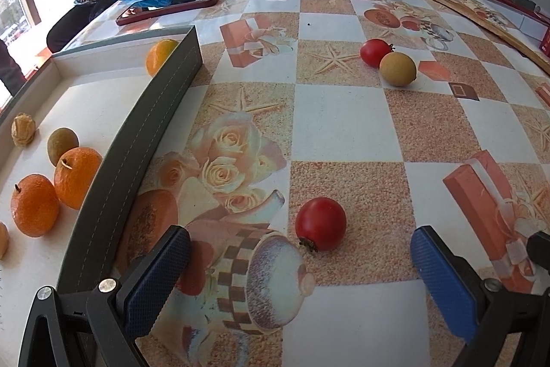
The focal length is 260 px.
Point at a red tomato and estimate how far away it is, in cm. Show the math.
Pixel: (320, 223)
Opposite edges: (320, 197), (320, 252)
Size in pixels = 252 - 197 = 55 px
Actual size ≈ 2.3 cm
Depth = focal length * actual size / size in pixels = 260 * 2.3 / 55 = 10.9 cm
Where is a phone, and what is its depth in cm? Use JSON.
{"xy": [171, 4], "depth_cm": 28.9}
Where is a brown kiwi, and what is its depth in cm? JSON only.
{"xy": [398, 68], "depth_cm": 16.7}
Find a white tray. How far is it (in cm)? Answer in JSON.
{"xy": [105, 84], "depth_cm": 18.8}
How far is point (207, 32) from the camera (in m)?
0.237
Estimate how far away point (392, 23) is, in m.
0.253
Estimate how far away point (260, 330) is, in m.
0.089
